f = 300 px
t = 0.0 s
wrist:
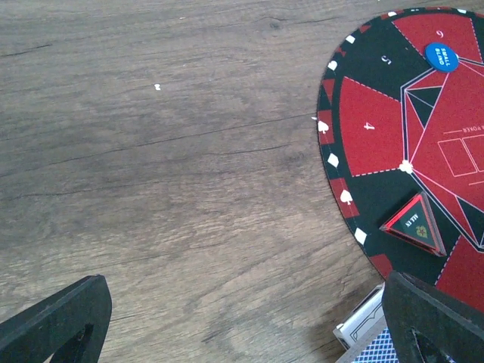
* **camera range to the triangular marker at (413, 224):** 12 inches
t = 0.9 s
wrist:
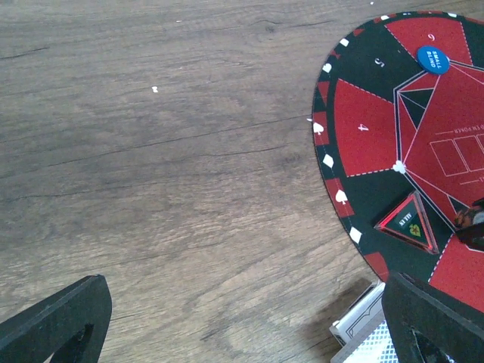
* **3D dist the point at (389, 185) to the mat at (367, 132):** 3 inches
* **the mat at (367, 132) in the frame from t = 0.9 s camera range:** 14 inches
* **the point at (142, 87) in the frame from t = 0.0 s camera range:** 13 inches
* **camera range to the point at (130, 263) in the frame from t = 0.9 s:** 10 inches
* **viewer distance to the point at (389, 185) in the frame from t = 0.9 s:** 13 inches
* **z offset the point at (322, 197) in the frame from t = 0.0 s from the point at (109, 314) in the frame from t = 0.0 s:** 8 inches
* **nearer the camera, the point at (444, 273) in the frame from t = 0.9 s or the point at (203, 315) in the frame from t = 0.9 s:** the point at (203, 315) in the frame from t = 0.9 s
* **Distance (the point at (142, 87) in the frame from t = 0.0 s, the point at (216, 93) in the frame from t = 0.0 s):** 3 inches
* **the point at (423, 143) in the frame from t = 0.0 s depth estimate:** 14 inches
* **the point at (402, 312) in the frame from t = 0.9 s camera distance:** 3 inches
